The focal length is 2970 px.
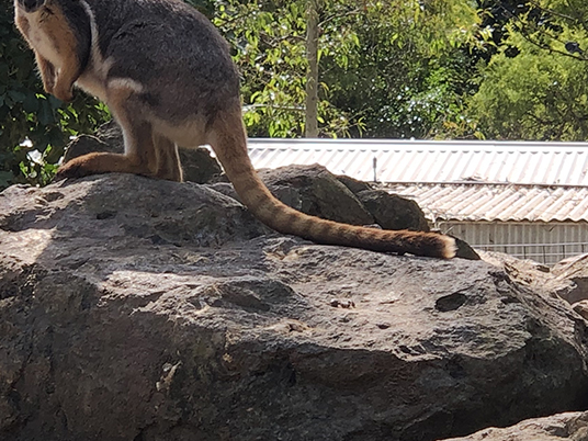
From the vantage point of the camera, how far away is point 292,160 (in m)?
35.6

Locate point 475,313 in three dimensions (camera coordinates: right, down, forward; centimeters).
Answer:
(64, 33, 1048)

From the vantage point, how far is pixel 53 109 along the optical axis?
1543cm

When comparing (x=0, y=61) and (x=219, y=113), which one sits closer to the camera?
(x=219, y=113)

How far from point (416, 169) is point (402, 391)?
81.1 feet

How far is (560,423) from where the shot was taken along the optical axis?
9385mm

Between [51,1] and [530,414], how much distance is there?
3720 millimetres

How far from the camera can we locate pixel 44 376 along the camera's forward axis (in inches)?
416

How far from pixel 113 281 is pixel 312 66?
37.7m

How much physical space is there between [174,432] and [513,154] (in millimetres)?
25466

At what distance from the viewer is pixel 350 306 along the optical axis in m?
10.8

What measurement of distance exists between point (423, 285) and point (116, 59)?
2.41 m

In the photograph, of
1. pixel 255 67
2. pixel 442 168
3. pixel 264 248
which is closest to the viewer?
pixel 264 248

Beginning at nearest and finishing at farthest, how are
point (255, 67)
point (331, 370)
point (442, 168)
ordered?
1. point (331, 370)
2. point (442, 168)
3. point (255, 67)

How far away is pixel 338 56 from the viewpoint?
55.6 metres

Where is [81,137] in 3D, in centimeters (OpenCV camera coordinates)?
(-101, -39, 1413)

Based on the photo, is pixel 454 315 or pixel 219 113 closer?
pixel 454 315

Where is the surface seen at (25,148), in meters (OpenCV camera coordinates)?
(-1.50, -0.40, 16.63)

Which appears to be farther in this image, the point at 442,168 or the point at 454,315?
the point at 442,168

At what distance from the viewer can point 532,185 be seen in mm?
32415

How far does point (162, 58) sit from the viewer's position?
41.8 feet

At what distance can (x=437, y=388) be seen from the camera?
9.93 metres

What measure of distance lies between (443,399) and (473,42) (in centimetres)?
4939
